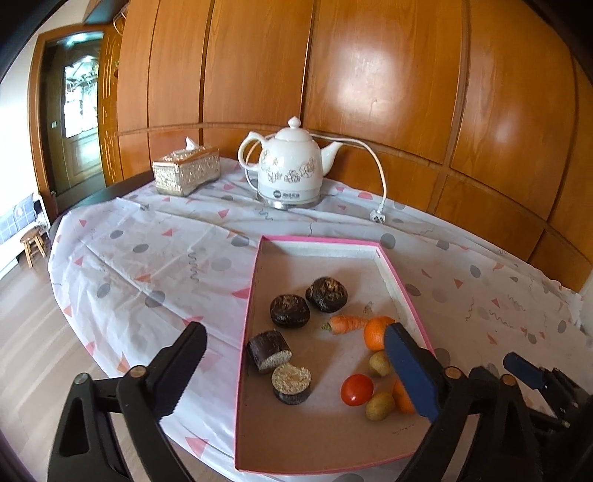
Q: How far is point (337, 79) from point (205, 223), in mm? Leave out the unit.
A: 459
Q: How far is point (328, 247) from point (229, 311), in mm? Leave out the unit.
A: 175
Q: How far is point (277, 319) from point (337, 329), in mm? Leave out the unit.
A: 63
